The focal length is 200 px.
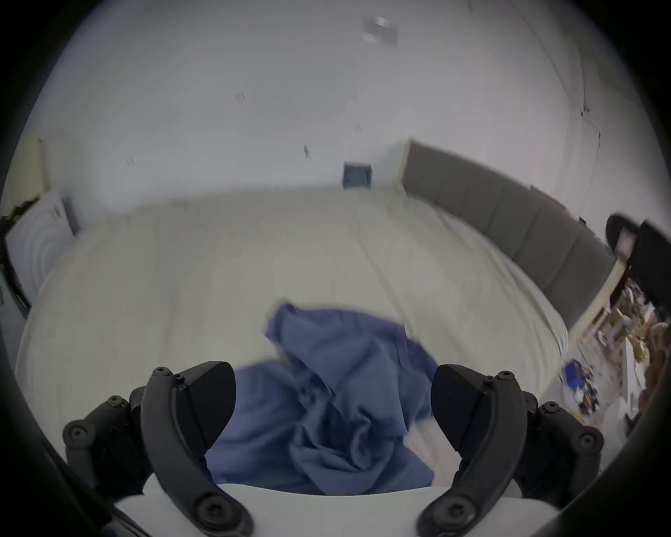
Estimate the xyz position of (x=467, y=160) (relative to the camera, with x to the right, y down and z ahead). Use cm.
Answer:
(57.0, -47.2, 65.3)

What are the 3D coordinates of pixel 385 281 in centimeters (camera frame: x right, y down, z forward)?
(11.7, 2.7, 45.7)

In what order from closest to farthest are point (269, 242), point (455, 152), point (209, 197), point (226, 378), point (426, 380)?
point (226, 378), point (426, 380), point (269, 242), point (209, 197), point (455, 152)

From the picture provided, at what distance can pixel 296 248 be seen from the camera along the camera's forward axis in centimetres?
52.2

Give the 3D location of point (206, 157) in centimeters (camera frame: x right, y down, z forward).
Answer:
(-63.8, -55.2, 73.9)

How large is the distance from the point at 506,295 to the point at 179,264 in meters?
0.922

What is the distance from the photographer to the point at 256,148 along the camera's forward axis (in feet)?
2.669

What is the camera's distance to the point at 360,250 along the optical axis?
0.546 meters

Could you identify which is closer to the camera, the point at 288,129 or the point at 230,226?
the point at 230,226

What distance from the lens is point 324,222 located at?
0.660 metres

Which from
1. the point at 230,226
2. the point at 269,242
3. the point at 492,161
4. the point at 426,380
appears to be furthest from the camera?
the point at 492,161

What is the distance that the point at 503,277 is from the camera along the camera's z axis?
1.628 feet

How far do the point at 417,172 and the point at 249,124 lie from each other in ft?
2.966

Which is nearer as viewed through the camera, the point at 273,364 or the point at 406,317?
the point at 273,364

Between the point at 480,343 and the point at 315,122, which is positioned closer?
the point at 480,343

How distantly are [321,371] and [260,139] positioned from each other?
1.007 meters

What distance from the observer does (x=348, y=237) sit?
1.931 ft

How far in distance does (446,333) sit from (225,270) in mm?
510

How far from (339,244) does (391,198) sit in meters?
0.557

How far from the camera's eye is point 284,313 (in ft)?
1.127

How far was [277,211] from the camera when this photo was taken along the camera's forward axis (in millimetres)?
698

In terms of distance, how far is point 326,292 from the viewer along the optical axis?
412 mm

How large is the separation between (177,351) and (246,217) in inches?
19.89
